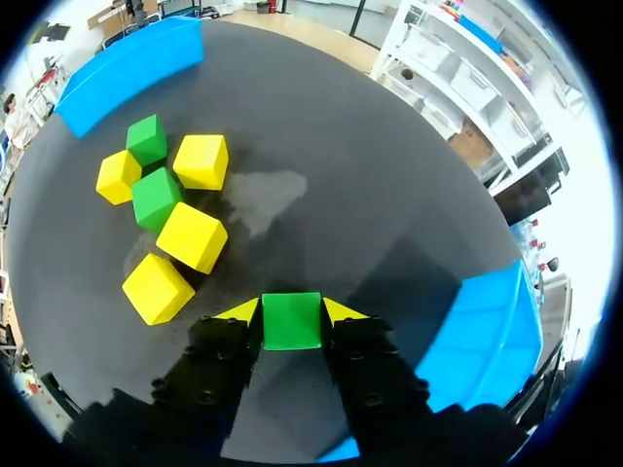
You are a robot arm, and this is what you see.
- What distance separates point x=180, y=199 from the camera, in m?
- roughly 0.119 m
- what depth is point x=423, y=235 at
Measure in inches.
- roughly 5.9 in
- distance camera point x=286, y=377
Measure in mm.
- roughly 105 mm
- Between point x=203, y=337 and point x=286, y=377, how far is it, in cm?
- roughly 7.2 cm
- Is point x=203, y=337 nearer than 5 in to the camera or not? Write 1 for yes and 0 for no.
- 1
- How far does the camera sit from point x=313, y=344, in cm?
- roughly 9.8 cm
